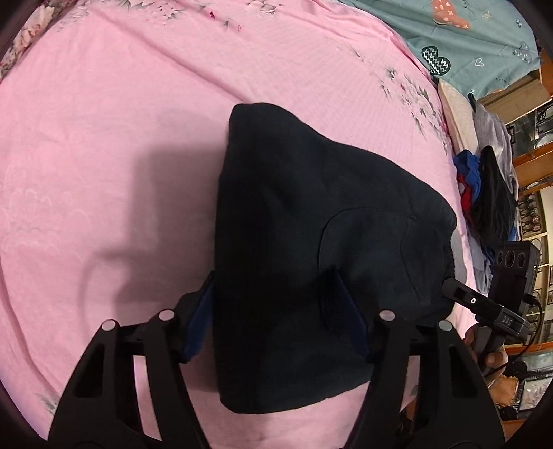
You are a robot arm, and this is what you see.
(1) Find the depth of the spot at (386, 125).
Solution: 10.1 inches
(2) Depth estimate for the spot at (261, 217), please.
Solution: 4.5 inches
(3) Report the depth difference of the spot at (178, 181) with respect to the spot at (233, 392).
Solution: 1.4 inches
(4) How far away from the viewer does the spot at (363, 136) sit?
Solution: 8.8 inches
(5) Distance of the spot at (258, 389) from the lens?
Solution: 3.7 inches
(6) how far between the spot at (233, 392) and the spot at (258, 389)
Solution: 0.6 inches
